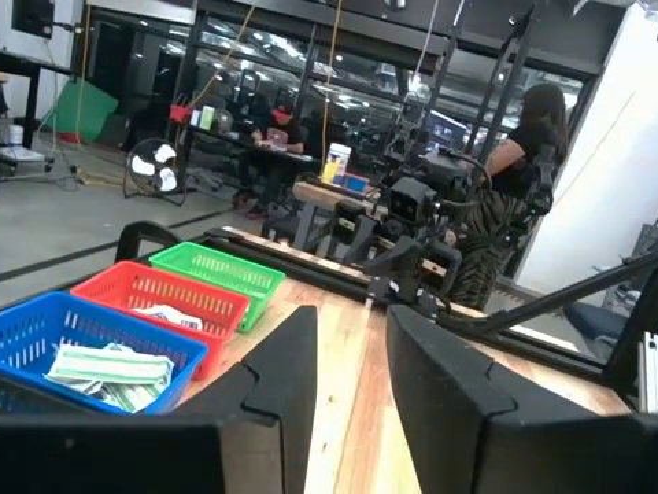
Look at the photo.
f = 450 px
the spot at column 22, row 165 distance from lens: 3.7 metres
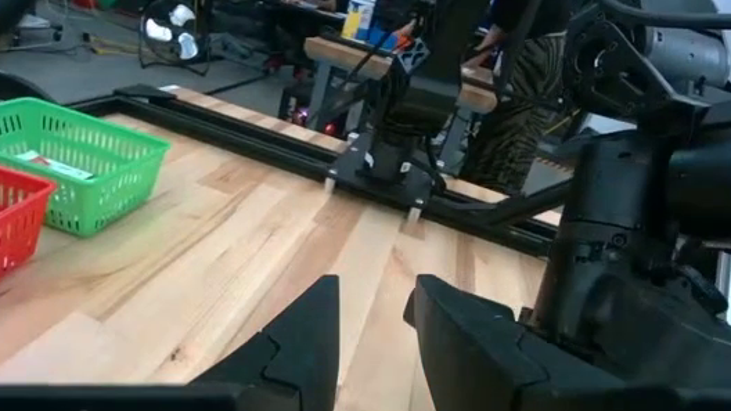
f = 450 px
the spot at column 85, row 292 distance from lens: 0.3 metres
